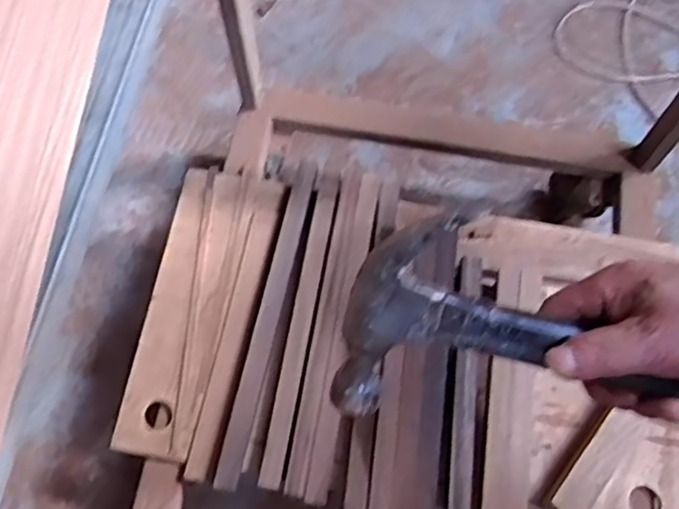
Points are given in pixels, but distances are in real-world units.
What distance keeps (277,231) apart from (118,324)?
0.377 m

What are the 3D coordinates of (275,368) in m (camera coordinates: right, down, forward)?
(-0.091, 0.162, 0.958)

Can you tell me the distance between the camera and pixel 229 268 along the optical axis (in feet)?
3.359

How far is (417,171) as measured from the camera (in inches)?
51.87

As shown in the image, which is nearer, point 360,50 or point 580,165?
point 580,165

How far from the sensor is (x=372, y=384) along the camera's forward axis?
38.5 cm

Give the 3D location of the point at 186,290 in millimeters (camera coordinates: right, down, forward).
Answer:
(-231, 54, 1017)

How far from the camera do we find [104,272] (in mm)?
1230

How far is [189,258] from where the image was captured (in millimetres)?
1035

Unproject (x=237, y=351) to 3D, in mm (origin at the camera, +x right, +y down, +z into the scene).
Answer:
(-148, 141, 980)

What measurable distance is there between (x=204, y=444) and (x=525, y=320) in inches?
26.08

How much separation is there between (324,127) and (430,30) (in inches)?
16.01

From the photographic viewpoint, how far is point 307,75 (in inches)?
54.84

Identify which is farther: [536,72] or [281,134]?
[536,72]

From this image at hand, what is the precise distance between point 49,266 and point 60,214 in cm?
4.0

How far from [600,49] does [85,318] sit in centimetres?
116.4

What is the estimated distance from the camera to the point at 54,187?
0.493 m

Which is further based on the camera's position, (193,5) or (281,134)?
(193,5)

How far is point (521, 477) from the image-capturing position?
93.2 cm

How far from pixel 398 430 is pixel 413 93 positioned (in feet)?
2.370

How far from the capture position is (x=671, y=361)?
341 millimetres

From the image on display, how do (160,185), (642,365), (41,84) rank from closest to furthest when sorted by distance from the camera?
(642,365), (41,84), (160,185)

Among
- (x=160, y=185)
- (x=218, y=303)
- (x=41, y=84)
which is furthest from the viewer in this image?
(x=160, y=185)
